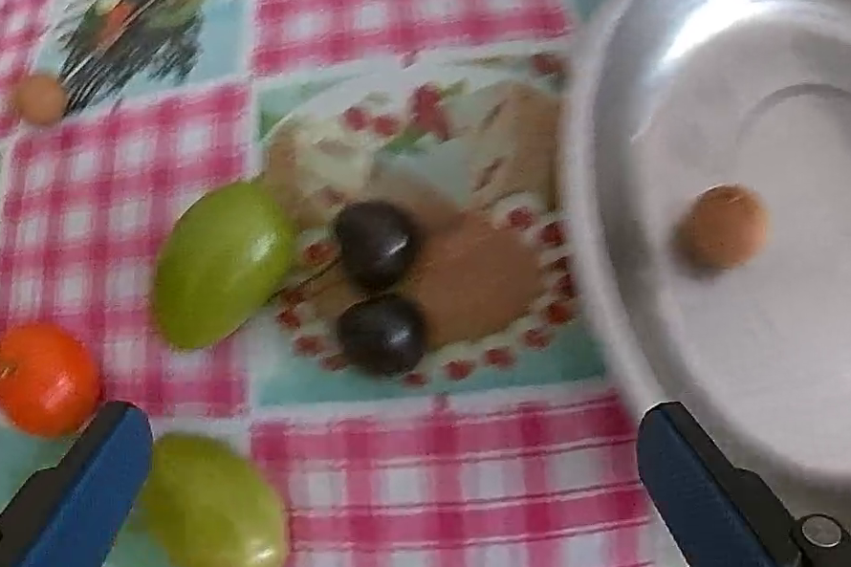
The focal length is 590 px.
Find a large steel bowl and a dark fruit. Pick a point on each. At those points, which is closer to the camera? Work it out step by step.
Large steel bowl: at (777, 59), depth ≈ 18.2 cm
Dark fruit: at (380, 332), depth ≈ 15.7 cm
Compare the depths: 15.7 < 18.2
Answer: dark fruit
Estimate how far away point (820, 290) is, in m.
0.16
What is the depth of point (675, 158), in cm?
17.7
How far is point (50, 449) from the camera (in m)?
0.18
